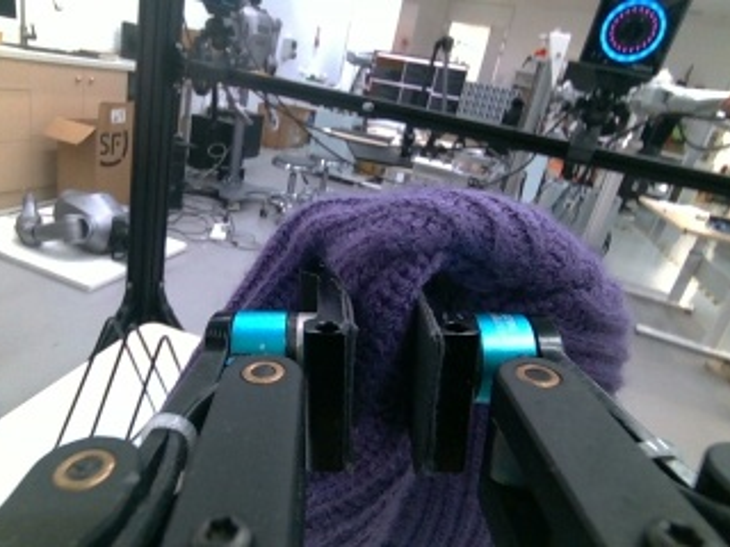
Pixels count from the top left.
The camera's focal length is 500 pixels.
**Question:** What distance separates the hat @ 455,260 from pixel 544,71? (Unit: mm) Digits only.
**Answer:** 2664

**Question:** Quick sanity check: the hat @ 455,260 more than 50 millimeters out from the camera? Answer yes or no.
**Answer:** yes

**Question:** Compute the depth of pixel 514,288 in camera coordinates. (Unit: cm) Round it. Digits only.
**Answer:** 10

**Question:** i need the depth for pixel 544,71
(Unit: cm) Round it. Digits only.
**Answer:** 244

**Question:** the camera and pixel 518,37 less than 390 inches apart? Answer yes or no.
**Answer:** yes

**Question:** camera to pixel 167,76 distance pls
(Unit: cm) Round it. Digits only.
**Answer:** 123

